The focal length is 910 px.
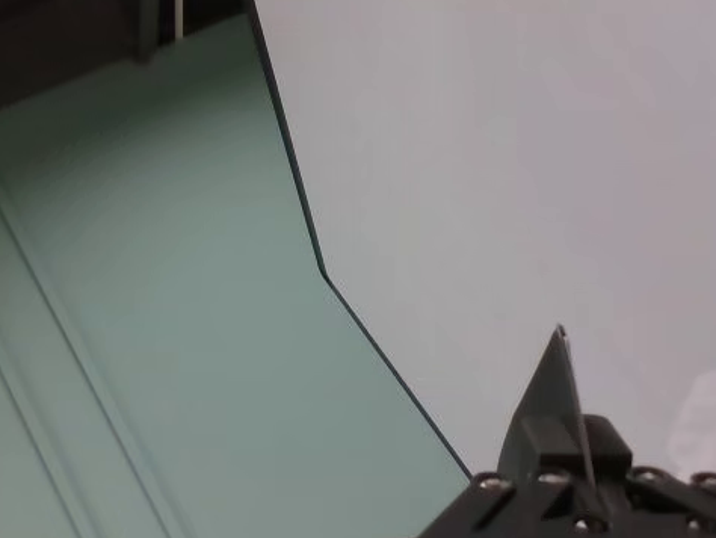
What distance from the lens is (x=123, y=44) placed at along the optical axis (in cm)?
197.9

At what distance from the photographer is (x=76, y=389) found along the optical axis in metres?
1.391

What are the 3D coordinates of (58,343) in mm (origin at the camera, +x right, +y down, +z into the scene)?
(-478, 119, 1449)

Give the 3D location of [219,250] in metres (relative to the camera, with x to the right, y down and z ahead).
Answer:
(-0.234, -0.032, 1.542)

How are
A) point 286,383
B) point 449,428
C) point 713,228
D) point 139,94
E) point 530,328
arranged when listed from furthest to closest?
1. point 139,94
2. point 286,383
3. point 449,428
4. point 530,328
5. point 713,228

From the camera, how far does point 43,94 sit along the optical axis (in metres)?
1.846

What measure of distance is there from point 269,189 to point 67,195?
371 millimetres

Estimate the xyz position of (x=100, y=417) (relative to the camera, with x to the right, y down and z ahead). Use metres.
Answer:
(-0.385, 0.222, 1.356)

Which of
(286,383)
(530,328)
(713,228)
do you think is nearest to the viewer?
(713,228)

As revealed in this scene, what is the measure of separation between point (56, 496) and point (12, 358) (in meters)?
0.266

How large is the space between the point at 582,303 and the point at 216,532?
97.6cm

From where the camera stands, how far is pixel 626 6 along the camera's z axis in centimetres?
24.2

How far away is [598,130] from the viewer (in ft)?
0.930

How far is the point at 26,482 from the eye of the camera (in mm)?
1301

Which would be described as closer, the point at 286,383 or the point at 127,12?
the point at 286,383

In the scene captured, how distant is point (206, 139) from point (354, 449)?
28.10 inches

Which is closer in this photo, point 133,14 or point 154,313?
point 154,313

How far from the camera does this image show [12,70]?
190.4 cm

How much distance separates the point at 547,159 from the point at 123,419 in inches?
44.79

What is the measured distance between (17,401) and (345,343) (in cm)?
50.9

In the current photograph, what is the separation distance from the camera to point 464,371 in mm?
567

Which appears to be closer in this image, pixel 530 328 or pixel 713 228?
pixel 713 228

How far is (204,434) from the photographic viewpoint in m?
1.322
